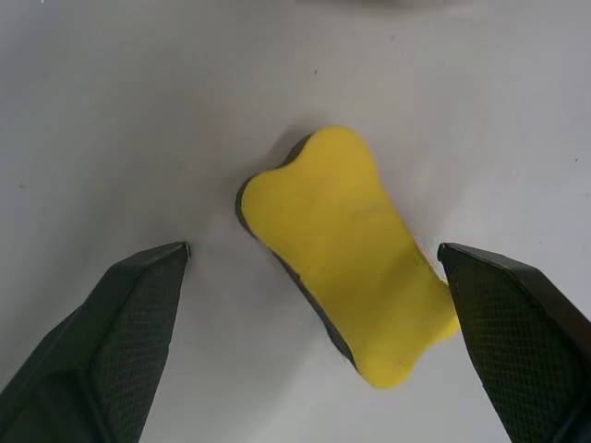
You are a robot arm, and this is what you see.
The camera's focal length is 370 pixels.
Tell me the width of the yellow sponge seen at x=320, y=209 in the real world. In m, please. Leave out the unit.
0.034
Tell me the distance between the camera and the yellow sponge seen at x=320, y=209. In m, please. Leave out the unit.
0.094
